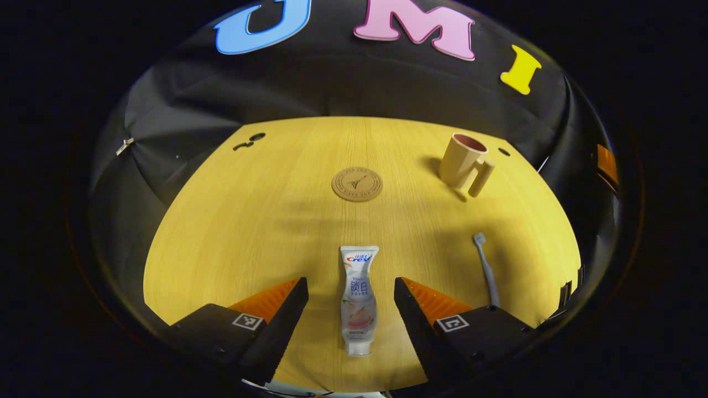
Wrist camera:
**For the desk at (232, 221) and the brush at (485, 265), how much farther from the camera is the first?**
4.9 centimetres

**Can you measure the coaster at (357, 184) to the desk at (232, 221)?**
23.2 centimetres

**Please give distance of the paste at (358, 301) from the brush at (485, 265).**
19.9 centimetres

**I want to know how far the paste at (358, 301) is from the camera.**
15.7 centimetres

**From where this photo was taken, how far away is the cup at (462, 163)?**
26.9 centimetres

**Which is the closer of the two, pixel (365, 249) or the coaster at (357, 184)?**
pixel (365, 249)

